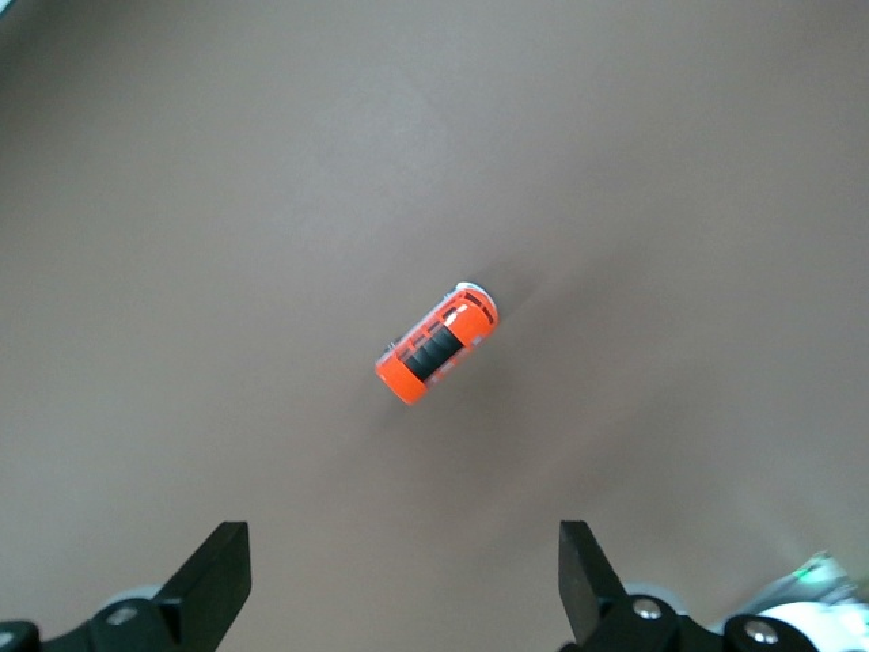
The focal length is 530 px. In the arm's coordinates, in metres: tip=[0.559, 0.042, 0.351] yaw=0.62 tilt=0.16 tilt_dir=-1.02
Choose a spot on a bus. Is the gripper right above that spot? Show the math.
Bus: pixel (435, 345)
Going straight down, the gripper lands at: (430, 316)
Error right in the picture ≈ 0.003 m
Error up in the picture ≈ -0.023 m
Picture right, in the arm's axes = (cos(yaw), sin(yaw)) = (cos(0.62), sin(0.62)) = (0.814, 0.581)
Picture up, in the arm's axes = (-sin(yaw), cos(yaw)) = (-0.581, 0.814)
Move = error right × picture right + error up × picture up = 0.003 × (0.814, 0.581) + (-0.023) × (-0.581, 0.814) = (0.016, -0.017) m
New position = tip + move = (0.559, 0.042) + (0.016, -0.017) = (0.575, 0.025) m
Length of the move = √(0.016² + (-0.017)²) = 0.023 m
Lined up (within 0.02 m)? 0.023 ≥ 0.02, so no
